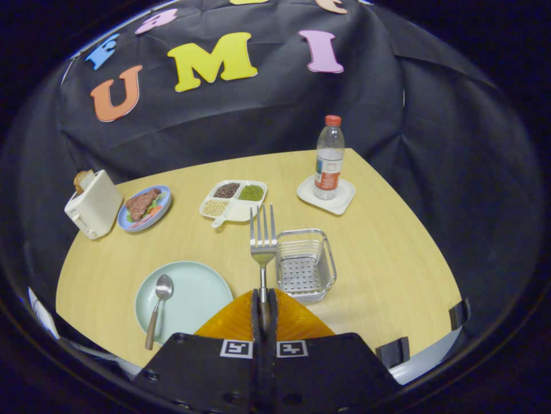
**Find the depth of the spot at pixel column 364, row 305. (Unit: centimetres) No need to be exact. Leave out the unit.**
24

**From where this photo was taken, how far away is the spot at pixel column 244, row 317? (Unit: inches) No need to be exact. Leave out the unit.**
4

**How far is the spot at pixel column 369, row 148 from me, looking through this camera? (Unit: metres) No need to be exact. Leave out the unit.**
0.83

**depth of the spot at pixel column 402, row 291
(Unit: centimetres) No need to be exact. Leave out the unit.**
24

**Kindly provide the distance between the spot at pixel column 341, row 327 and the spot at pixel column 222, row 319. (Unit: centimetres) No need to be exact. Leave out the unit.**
23

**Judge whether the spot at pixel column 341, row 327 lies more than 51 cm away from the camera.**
no

